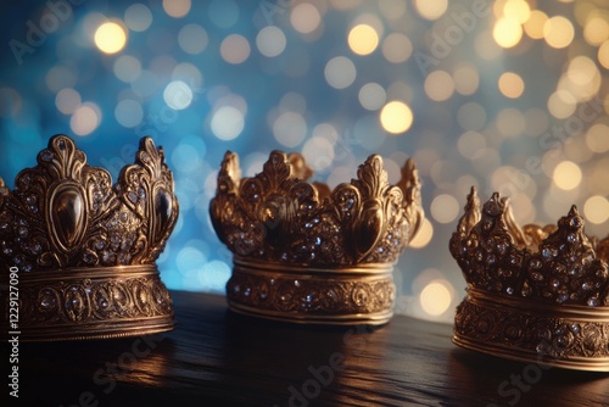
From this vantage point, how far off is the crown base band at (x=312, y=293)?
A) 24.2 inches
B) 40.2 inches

B) 40.2 inches

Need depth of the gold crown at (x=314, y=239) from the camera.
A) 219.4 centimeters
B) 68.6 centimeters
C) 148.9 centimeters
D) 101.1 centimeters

D) 101.1 centimeters

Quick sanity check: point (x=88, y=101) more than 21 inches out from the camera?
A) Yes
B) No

A) Yes

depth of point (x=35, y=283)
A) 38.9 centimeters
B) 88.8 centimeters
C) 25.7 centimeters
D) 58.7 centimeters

B) 88.8 centimeters

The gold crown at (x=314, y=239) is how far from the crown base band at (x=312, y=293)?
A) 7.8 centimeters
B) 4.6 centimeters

B) 4.6 centimeters

